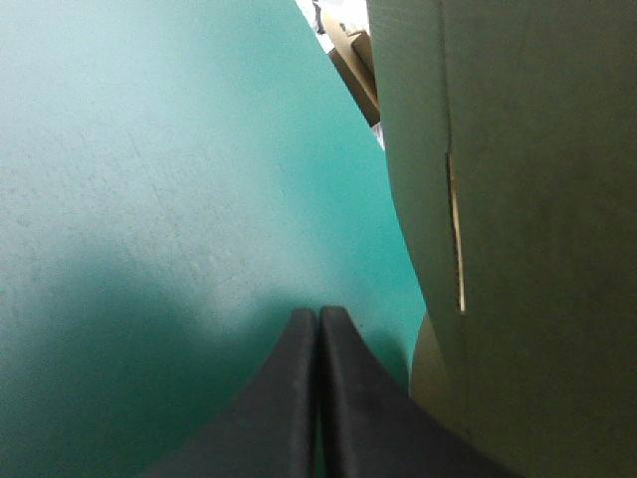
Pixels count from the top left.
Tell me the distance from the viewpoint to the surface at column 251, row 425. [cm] It's 7.0 centimetres away.
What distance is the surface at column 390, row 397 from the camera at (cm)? It's roughly 7.8 centimetres from the lens.
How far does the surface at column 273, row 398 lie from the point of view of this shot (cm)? It's 7.8 centimetres away.
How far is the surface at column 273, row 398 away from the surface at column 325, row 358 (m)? Roughly 0.020 metres.
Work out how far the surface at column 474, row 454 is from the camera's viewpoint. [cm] Roughly 6.2 centimetres.
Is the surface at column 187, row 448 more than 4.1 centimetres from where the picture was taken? Yes
